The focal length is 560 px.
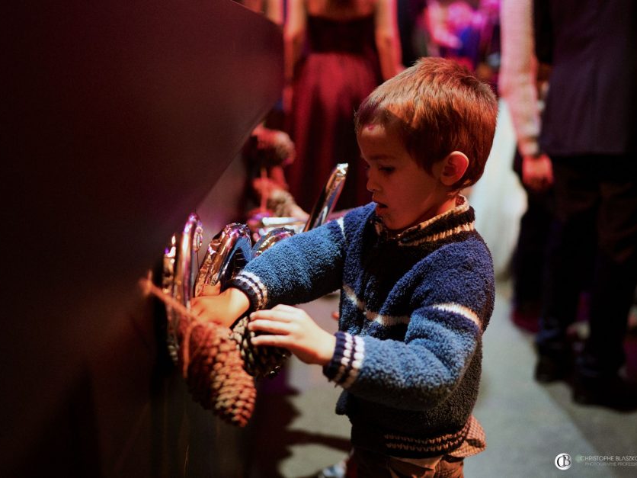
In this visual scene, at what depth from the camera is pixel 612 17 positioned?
1.16 metres

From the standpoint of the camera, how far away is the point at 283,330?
1.37ft

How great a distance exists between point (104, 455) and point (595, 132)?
1.19m

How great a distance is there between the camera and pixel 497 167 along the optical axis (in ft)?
7.32

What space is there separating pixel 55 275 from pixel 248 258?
31 centimetres

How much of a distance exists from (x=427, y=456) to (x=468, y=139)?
0.34 m

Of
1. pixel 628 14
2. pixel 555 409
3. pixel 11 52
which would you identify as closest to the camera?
pixel 11 52

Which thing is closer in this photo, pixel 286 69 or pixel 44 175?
pixel 44 175

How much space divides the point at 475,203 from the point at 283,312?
6.81 feet

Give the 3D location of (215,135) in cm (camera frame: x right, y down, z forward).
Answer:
(-11, -11, 59)

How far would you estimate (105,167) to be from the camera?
323 millimetres

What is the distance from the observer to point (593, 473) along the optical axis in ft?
3.57

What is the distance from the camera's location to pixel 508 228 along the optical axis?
2260mm

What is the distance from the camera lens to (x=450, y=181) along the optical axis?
0.52 m

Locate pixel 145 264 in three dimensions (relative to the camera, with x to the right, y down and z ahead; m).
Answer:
(-0.11, 0.02, 0.37)

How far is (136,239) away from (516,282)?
5.94 ft

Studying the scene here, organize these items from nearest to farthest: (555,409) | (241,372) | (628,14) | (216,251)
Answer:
(241,372) → (216,251) → (628,14) → (555,409)

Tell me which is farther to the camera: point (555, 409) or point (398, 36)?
point (398, 36)

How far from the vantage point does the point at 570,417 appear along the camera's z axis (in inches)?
52.3

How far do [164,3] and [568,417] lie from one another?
1.28 meters

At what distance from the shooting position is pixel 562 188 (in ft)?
4.44

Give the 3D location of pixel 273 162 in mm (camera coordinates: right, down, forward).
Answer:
(-85, -146, 1057)

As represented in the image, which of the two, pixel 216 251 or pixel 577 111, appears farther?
pixel 577 111
